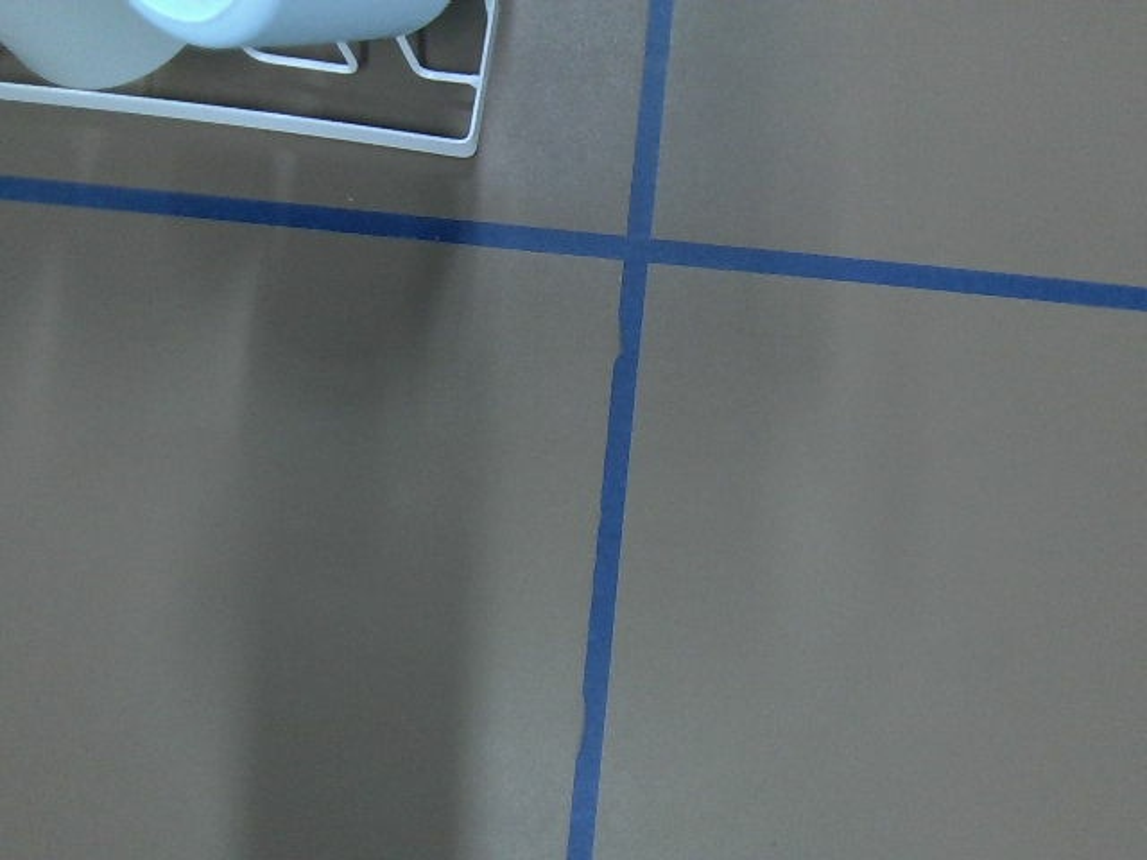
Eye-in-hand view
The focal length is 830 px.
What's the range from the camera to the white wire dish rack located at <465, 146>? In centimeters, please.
about 33.1 centimetres
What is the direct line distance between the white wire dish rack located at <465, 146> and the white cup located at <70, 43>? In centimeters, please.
about 13.8 centimetres
